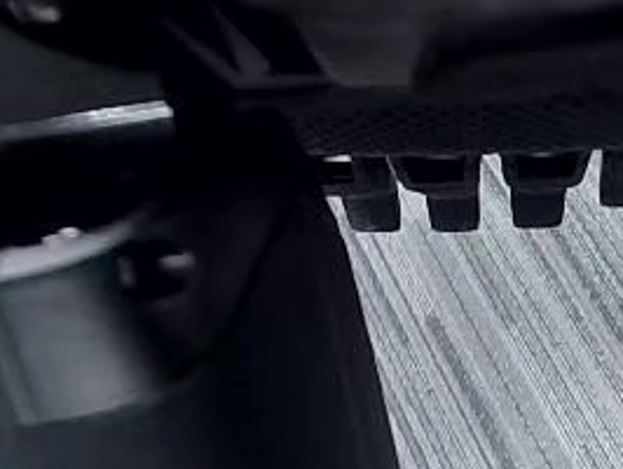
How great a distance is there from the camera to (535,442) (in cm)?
53.3

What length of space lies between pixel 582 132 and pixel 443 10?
0.030m

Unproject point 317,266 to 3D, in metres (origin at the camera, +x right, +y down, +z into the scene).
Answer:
(0.001, 0.003, 0.065)

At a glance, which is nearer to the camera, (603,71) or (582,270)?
(603,71)

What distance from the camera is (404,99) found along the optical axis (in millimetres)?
63

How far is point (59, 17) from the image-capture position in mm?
56

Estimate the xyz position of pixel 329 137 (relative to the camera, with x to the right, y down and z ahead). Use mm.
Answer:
(2, -10, 74)

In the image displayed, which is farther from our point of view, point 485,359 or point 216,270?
point 485,359

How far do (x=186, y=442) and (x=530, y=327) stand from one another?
550 mm

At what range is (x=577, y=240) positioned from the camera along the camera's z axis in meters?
0.569

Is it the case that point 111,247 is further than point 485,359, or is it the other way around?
point 485,359

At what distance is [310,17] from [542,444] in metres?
0.542

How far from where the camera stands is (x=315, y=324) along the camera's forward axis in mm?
63

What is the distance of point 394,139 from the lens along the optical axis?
0.075 meters

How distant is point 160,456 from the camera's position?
52 millimetres

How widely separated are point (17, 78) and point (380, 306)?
0.591 m

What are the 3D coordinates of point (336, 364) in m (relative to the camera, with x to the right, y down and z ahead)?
(0.002, 0.012, 0.065)

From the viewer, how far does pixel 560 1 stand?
4.8 cm

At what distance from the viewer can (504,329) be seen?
1.885ft

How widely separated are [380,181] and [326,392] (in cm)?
5.1

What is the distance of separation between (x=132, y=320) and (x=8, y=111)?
0.057ft
